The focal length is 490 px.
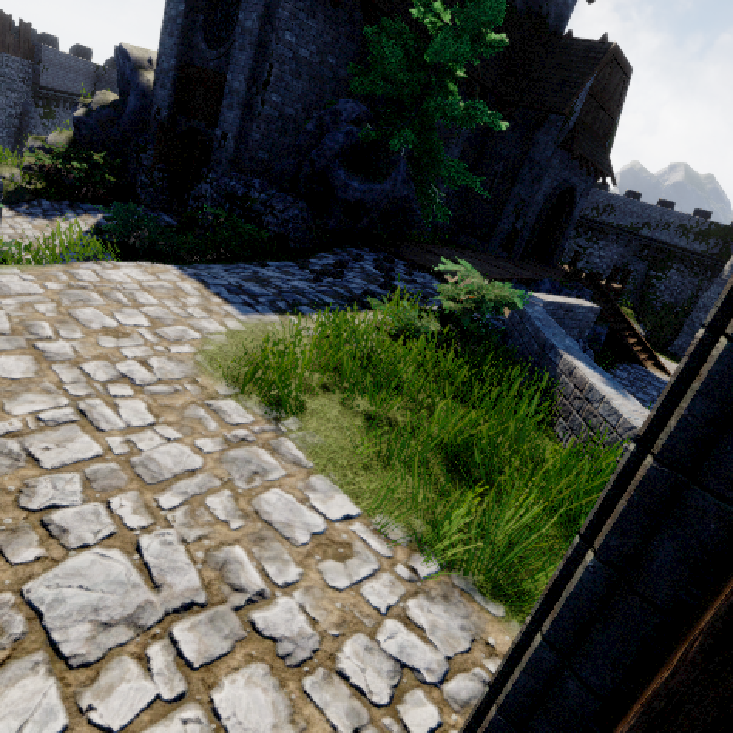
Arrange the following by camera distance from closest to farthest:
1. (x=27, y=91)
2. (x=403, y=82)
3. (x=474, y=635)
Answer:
(x=474, y=635) < (x=403, y=82) < (x=27, y=91)

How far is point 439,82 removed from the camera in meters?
13.0

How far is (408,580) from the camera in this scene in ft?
9.04

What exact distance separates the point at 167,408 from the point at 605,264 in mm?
48733

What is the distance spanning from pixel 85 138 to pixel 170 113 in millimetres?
3094

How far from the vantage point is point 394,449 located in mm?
3787

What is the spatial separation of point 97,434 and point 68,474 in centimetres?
41

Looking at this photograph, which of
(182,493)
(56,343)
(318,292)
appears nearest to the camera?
(182,493)

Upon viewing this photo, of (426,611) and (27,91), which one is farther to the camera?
(27,91)

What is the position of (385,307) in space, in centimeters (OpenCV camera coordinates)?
(24, -82, 684)

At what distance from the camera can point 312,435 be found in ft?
12.4

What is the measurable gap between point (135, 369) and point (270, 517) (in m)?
1.81

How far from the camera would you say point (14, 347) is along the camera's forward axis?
3525 millimetres

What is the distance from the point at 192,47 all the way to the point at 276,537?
16737 mm

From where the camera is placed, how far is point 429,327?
254 inches

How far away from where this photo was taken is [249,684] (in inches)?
78.1

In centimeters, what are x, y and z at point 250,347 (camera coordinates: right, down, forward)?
(-116, -19, 487)

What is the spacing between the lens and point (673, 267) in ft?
138

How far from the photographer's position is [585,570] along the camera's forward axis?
60.1 inches

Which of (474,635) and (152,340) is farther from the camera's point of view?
(152,340)

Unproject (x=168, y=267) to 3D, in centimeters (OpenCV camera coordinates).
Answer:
(-257, -129, 628)

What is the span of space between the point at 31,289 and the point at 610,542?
16.5 feet

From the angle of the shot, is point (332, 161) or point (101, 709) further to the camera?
point (332, 161)
